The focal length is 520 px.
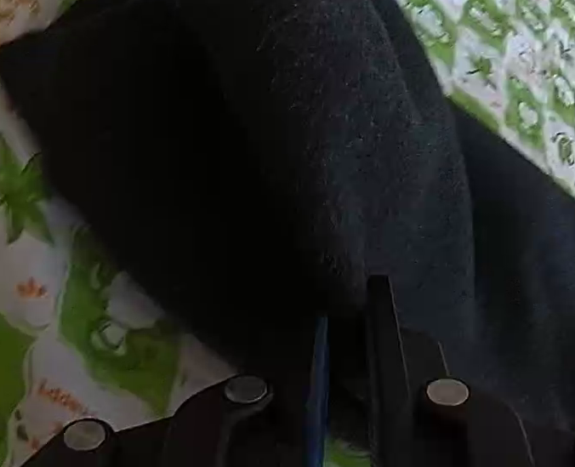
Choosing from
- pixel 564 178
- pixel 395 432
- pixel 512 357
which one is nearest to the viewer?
pixel 395 432

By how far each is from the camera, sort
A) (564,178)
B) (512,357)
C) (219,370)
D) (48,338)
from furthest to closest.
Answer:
(564,178), (512,357), (219,370), (48,338)

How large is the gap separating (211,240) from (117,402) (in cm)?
4.9

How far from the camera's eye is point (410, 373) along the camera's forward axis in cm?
8.9

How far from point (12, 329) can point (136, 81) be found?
7.3 centimetres

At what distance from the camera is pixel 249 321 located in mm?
135

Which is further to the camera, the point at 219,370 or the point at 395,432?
the point at 219,370

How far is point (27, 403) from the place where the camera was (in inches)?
4.29

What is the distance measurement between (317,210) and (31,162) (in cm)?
7.6

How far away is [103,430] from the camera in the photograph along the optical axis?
0.076m

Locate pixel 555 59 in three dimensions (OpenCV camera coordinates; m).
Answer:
(0.187, -0.118, 0.316)

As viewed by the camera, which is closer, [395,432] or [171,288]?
[395,432]

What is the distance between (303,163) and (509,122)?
183mm

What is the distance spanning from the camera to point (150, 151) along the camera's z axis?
0.136 meters

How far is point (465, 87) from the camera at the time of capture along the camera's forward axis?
248 mm

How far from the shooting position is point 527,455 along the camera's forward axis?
0.210ft

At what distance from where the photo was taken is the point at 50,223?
126mm

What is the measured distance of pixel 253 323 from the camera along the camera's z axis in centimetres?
13.5

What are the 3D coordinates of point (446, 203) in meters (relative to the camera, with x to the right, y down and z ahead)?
(0.049, -0.009, 0.156)

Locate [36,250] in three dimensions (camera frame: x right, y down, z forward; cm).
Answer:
(-6.4, 0.6, 12.2)

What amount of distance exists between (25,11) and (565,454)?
0.547 feet

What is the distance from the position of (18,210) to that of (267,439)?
8.6cm

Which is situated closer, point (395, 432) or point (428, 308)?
point (395, 432)
